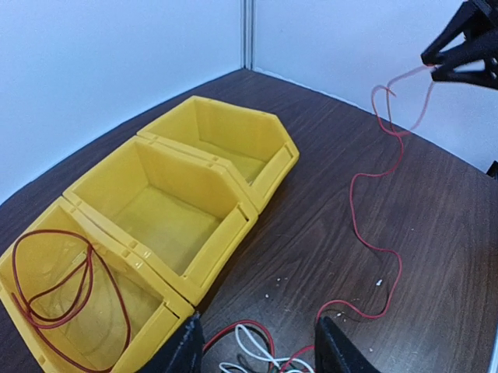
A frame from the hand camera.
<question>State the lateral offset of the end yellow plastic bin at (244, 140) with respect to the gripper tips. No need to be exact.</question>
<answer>Left by 2 cm.</answer>
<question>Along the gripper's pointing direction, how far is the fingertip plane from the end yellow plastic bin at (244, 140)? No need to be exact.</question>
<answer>Approximately 31 cm.</answer>
